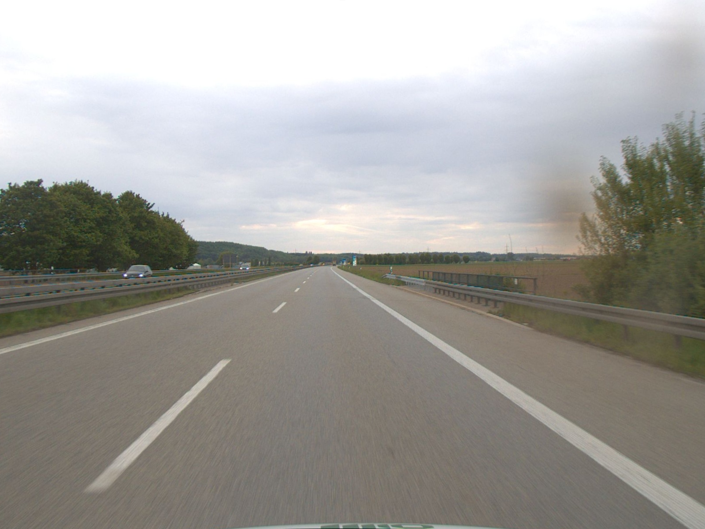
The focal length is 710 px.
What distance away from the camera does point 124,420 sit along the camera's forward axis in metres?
6.97

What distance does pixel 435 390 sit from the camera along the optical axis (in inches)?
351

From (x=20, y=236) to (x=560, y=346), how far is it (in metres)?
66.4

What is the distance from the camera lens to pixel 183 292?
115ft

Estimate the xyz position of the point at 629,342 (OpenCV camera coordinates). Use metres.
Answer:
(5.32, 1.42, 13.74)

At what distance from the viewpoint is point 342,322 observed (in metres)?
19.3

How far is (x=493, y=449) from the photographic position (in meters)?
6.07

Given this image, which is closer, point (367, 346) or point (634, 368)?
point (634, 368)

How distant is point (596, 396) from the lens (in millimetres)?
8677

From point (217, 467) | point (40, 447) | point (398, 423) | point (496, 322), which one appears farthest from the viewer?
point (496, 322)

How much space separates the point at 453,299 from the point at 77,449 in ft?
86.2

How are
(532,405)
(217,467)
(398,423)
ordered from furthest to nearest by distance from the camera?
(532,405) → (398,423) → (217,467)

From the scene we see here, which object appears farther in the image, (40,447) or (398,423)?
(398,423)

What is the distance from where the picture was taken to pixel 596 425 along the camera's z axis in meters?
6.99

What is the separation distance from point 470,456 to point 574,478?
86 centimetres

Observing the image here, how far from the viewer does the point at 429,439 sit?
20.7 feet

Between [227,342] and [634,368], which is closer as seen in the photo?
[634,368]

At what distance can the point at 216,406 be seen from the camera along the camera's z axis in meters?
7.76

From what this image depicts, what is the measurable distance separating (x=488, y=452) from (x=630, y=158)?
2300 cm

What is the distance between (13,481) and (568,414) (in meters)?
5.32

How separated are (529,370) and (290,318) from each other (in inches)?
418

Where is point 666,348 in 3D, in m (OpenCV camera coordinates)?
(5.12, 1.31, 11.71)

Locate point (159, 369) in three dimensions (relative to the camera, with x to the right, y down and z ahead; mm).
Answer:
(-2823, 1466, 10374)
